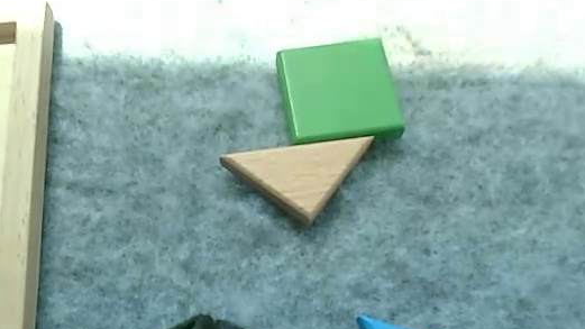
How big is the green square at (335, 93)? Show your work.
True span ≈ 3.6 cm
Endpoints: (283, 101), (395, 86)
Apparent span = √((395 − 283)² + (101 − 86)²) = 113 px
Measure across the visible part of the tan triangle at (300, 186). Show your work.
True span ≈ 2.5 cm
Endpoints: (296, 145), (305, 224)
Apparent span = √((305 − 296)² + (224 − 145)²) = 80 px
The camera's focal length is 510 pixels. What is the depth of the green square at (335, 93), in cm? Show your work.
Distance from the camera = focal length × true span ÷ apparent span = 510 × 3.6 ÷ 113 = 16.2 cm
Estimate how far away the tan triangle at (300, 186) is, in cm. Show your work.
Distance from the camera = focal length × true span ÷ apparent span = 510 × 2.5 ÷ 80 = 15.9 cm
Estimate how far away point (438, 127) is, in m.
0.168
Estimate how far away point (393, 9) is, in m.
0.182
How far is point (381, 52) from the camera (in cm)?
16.5
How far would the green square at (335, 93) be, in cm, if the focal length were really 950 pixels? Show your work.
Distance from the camera = focal length × true span ÷ apparent span = 950 × 3.6 ÷ 113 = 30.3 cm
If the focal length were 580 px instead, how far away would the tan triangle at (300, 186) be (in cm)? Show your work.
Distance from the camera = focal length × true span ÷ apparent span = 580 × 2.5 ÷ 80 = 18.1 cm
